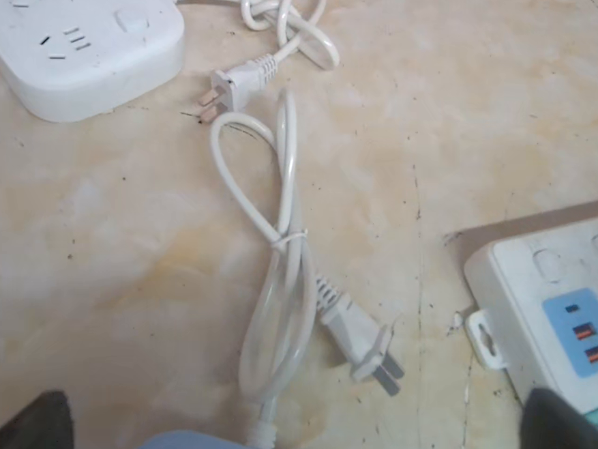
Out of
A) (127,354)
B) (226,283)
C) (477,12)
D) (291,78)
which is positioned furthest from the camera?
(477,12)

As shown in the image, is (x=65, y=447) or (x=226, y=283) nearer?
(x=65, y=447)

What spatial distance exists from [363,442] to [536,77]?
287 millimetres

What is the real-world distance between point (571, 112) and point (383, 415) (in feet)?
0.854

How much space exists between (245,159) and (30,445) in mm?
192

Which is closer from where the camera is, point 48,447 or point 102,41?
point 48,447

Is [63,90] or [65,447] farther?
[63,90]

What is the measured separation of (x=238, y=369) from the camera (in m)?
0.218

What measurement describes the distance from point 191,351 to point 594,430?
16.6 centimetres

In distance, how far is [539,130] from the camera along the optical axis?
329 mm

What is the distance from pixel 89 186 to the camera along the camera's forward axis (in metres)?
0.237

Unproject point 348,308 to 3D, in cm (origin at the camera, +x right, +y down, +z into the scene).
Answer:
(2.3, 3.5, 21.9)

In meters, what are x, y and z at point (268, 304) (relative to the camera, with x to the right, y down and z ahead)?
(-0.015, 0.035, 0.229)

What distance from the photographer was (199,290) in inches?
8.98

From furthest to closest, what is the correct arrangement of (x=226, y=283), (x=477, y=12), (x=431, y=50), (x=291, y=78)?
(x=477, y=12), (x=431, y=50), (x=291, y=78), (x=226, y=283)

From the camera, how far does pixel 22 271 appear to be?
0.699 feet

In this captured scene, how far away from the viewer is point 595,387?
0.222 m

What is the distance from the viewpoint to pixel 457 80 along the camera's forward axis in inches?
13.05

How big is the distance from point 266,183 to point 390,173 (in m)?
0.078

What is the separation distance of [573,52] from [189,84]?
0.322 metres

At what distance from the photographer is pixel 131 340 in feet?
0.697

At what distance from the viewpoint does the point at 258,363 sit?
21.3cm

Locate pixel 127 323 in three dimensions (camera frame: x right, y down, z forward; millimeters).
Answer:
(-78, 40, 215)
